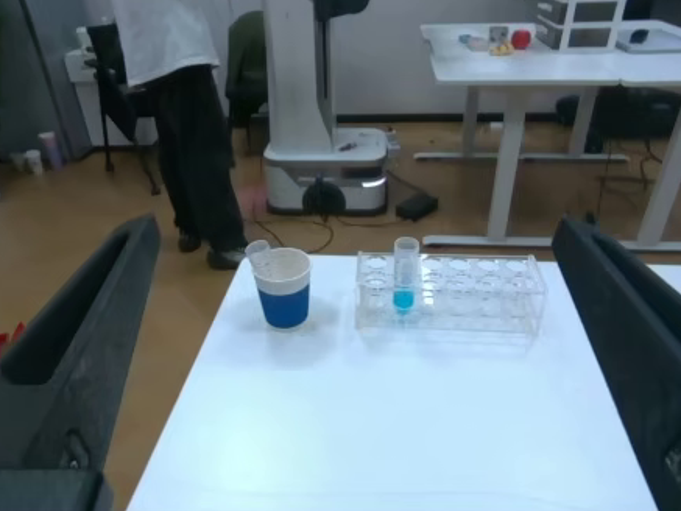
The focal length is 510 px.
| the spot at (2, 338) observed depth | 4.3 ft |
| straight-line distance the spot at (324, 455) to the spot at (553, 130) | 10.9 ft |
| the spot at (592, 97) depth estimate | 8.9 ft |
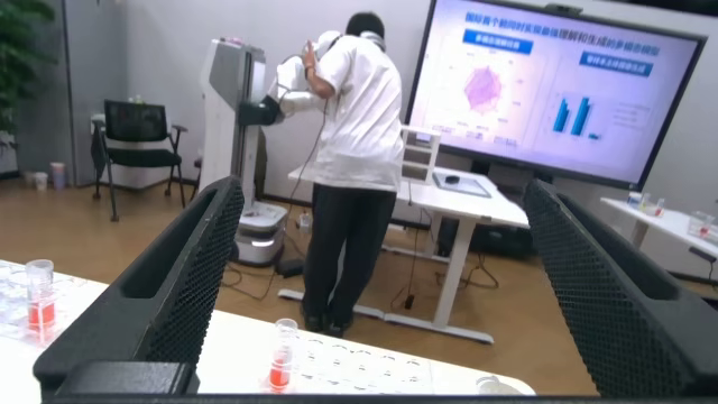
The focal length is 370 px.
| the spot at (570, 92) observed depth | 8.9 ft |
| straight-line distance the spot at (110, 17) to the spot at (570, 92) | 12.4 ft |
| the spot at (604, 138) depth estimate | 9.1 ft |
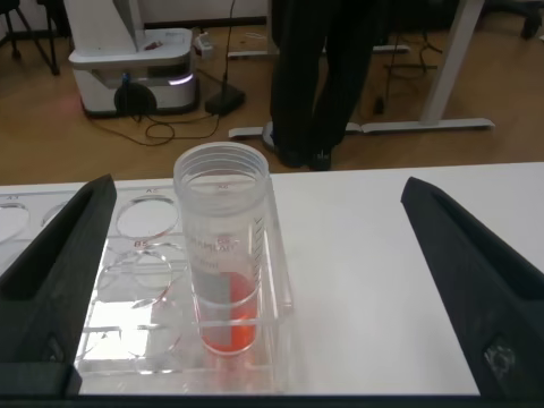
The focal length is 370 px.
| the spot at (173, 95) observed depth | 5.7 ft |
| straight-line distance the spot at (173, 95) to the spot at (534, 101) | 5.9 ft |
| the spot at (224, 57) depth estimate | 7.7 ft |
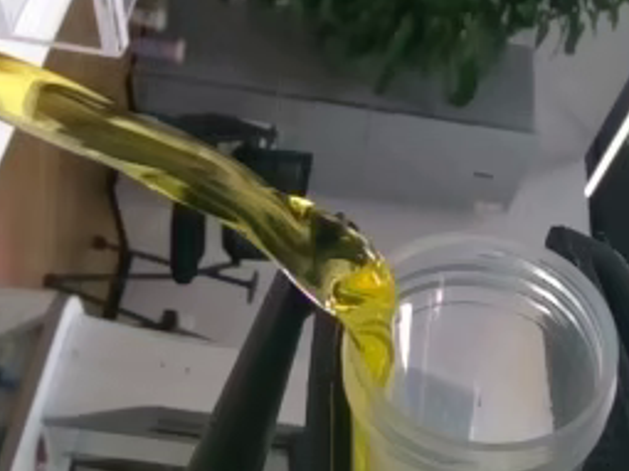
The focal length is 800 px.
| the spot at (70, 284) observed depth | 9.6 ft |
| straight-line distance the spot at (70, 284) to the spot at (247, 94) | 3.5 ft |
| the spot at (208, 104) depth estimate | 11.3 ft |
